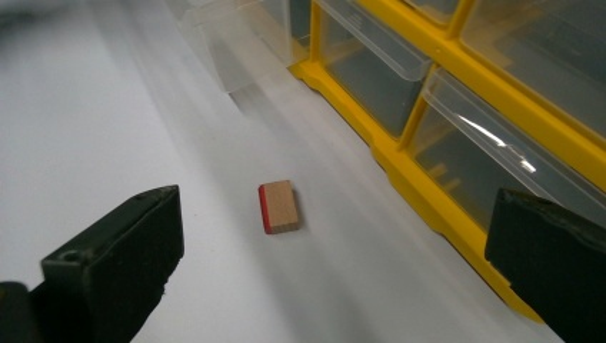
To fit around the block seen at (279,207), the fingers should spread 2.6 centimetres.
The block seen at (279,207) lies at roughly 22.4 centimetres from the camera.
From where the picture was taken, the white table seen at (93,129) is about 28.1 centimetres away.
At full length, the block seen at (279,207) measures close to 3.8 centimetres.
